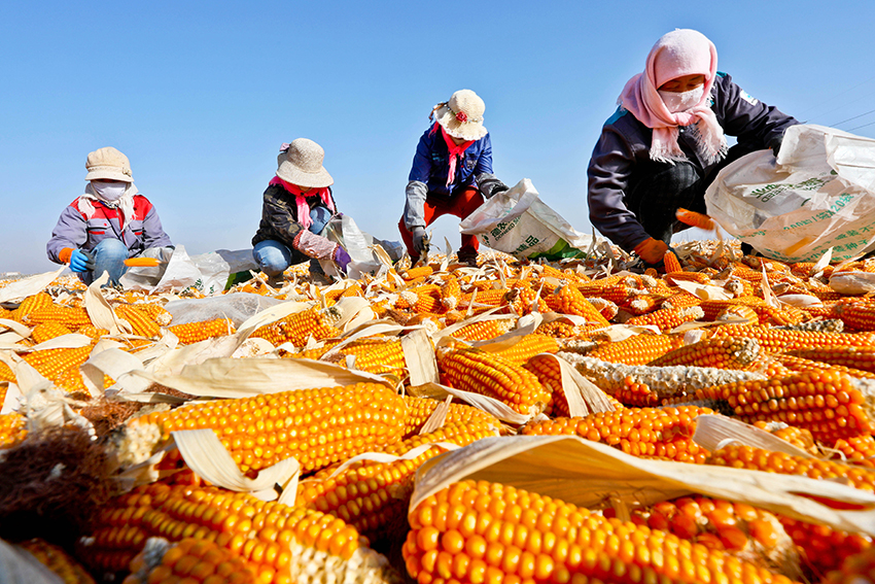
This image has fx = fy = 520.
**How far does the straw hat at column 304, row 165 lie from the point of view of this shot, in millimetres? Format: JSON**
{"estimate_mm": 2562}

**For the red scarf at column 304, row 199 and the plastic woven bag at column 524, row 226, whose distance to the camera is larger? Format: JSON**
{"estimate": "red scarf"}

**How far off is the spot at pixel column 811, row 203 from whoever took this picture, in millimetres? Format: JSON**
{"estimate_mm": 1506}

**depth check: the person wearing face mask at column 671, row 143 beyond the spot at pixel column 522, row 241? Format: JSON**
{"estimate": false}

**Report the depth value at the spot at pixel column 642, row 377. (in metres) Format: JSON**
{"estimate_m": 0.786}

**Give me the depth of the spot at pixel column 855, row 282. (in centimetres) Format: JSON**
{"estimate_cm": 128.5}

